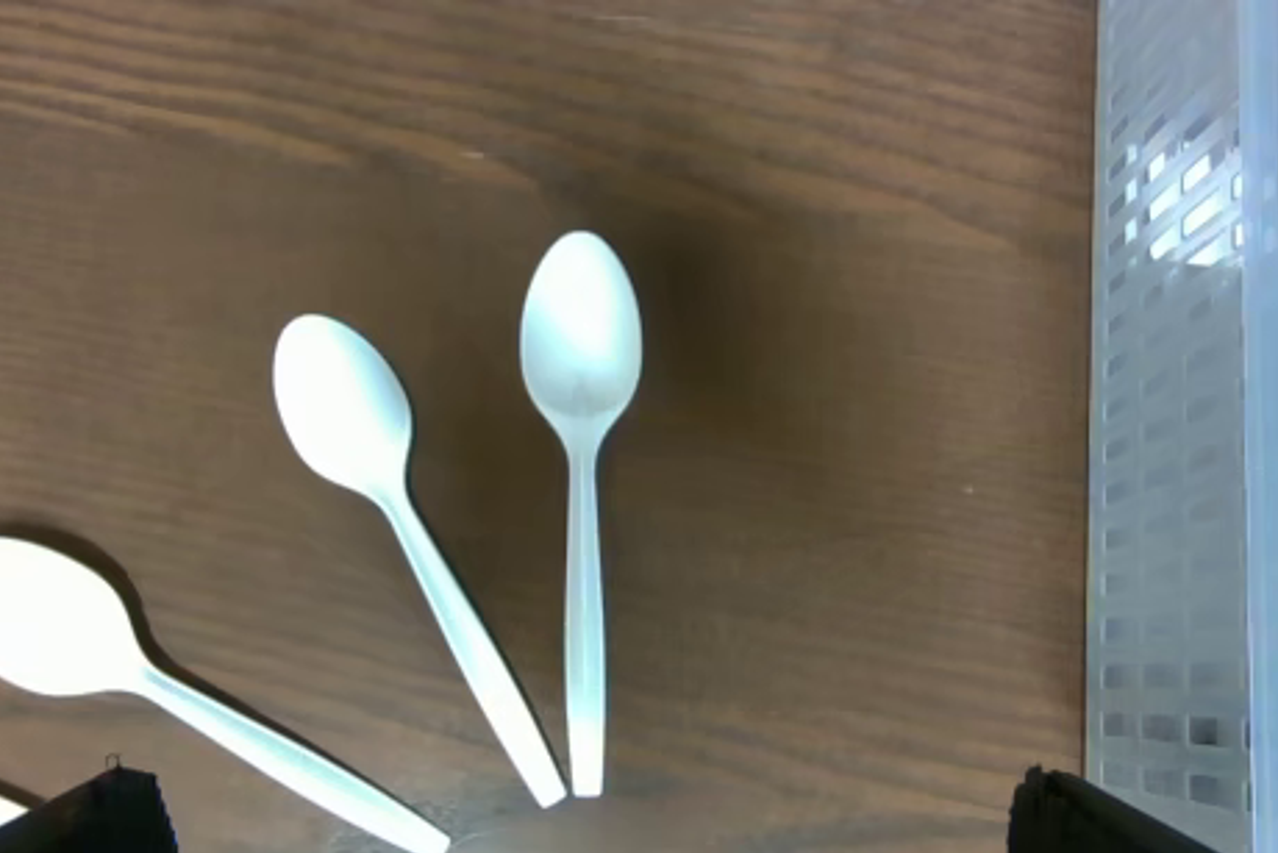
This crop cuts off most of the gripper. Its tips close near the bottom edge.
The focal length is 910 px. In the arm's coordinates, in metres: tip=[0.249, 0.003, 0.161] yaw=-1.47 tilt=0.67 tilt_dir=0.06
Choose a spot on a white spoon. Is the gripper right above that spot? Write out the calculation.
White spoon: at (582, 315)
Where the gripper would land: (555, 745)
Error right in the picture ≈ 0.006 m
Error up in the picture ≈ 0.128 m
Picture right, in the arm's axes = (cos(yaw), sin(yaw)) = (cos(-1.47), sin(-1.47)) = (0.101, -0.995)
Picture up, in the arm's axes = (-sin(yaw), cos(yaw)) = (0.995, 0.101)
Move = error right × picture right + error up × picture up = 0.006 × (0.101, -0.995) + 0.128 × (0.995, 0.101) = (0.128, 0.007) m
New position = tip + move = (0.249, 0.003) + (0.128, 0.007) = (0.377, 0.010) m
Distance to move = √(0.128² + 0.007²) = 0.128 m
Lined up (within 0.02 m)? 0.128 ≥ 0.02, so no
